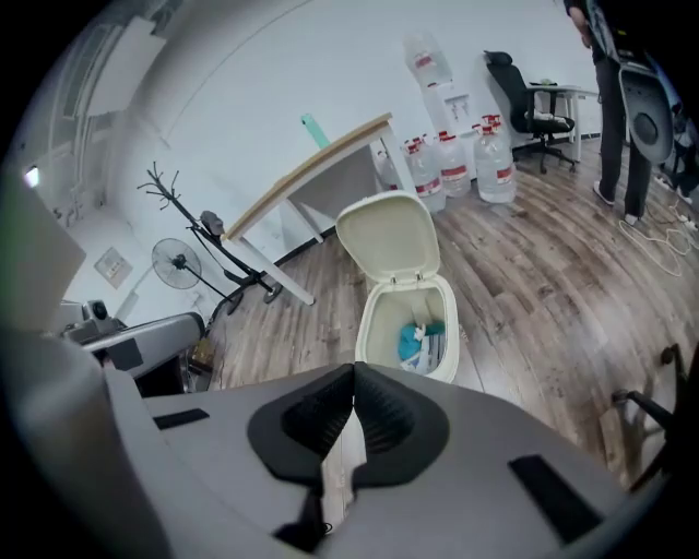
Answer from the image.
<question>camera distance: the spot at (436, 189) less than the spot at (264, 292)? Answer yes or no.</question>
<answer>Yes.</answer>
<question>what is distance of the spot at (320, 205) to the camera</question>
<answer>1.81 metres.</answer>
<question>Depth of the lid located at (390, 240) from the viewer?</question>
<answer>0.35 metres.</answer>
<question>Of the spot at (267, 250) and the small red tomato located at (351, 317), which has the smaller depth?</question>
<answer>I'd need a view that shows the small red tomato, and this one doesn't.</answer>
